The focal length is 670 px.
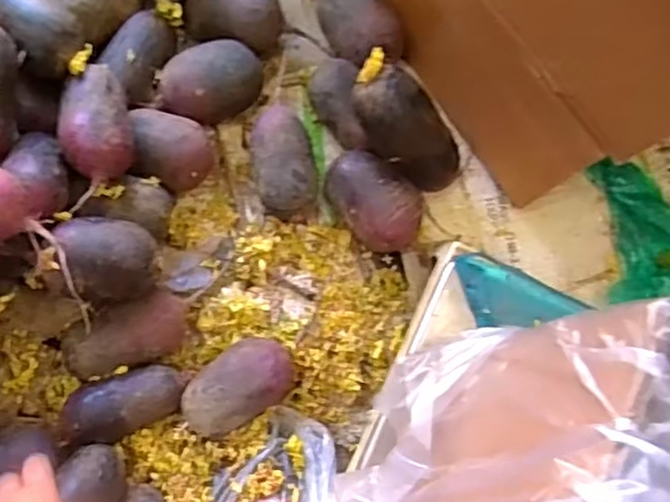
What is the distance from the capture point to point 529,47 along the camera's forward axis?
57.6 cm

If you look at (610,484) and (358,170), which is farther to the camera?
(358,170)

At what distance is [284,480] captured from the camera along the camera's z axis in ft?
1.812

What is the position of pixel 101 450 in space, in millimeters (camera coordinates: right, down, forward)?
(-192, 163, 513)

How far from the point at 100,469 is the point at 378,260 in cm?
32.7

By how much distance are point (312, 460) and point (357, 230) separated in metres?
0.210

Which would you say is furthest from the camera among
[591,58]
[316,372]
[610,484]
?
[316,372]

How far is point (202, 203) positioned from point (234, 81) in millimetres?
113

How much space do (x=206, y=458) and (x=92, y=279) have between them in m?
0.180

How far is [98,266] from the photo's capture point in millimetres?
525

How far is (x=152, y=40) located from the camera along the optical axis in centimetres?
63.0

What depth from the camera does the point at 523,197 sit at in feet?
2.271

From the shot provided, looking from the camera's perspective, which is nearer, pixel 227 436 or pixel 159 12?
pixel 227 436

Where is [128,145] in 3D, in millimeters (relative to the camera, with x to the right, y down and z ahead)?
(-175, -86, 561)

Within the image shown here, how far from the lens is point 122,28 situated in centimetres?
62.5

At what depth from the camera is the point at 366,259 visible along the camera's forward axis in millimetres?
671

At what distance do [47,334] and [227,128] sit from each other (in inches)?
10.34

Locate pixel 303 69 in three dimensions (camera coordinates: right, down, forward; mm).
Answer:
(-37, -174, 703)

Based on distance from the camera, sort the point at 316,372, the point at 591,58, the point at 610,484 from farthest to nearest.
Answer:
the point at 316,372 → the point at 591,58 → the point at 610,484

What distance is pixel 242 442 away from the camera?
22.00 inches

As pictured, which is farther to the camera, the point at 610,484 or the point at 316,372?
the point at 316,372

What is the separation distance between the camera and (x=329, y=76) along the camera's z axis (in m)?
0.654

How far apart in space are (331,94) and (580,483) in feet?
1.463
